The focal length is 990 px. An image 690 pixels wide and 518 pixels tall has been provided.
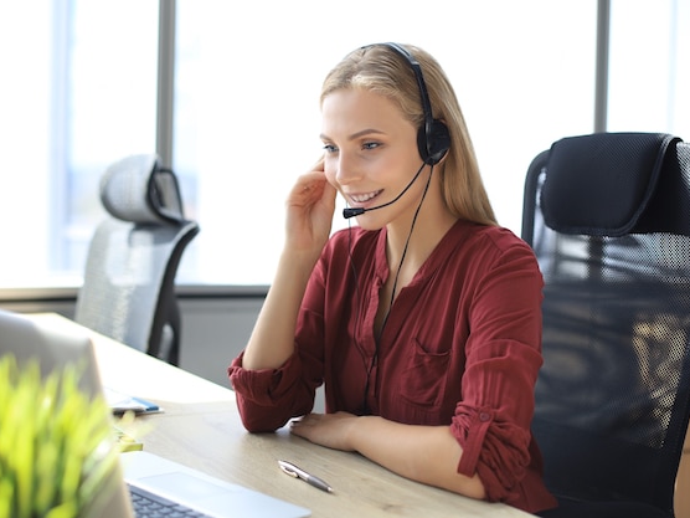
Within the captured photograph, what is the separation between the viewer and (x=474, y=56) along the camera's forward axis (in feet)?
12.9

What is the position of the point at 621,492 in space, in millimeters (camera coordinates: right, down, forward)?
(438, 370, 1576)

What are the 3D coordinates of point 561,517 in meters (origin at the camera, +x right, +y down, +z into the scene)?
(0.29, 0.34, 1.31)

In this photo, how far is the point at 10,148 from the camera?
3.18m

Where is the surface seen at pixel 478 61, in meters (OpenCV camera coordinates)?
(0.53, -0.78, 3.95)

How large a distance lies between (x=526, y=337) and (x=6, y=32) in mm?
2357

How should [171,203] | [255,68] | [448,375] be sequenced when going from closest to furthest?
[448,375] → [171,203] → [255,68]

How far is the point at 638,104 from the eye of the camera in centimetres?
417

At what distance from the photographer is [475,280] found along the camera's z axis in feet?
4.86

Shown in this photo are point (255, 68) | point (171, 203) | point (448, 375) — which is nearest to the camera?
point (448, 375)

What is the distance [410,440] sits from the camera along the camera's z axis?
129 cm

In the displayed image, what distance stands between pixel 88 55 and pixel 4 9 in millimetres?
296

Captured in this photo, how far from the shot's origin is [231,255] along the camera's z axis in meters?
3.56

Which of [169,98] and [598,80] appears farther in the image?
[598,80]

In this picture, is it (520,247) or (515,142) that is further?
(515,142)

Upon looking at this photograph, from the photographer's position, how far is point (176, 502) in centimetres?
108

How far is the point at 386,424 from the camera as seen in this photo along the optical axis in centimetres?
135

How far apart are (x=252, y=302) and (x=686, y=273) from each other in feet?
7.03

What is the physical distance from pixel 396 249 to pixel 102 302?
4.23 feet

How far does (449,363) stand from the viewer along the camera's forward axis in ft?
4.89

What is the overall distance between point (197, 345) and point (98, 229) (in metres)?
0.69

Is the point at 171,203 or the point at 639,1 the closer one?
the point at 171,203

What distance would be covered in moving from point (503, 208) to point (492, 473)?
2.90 m
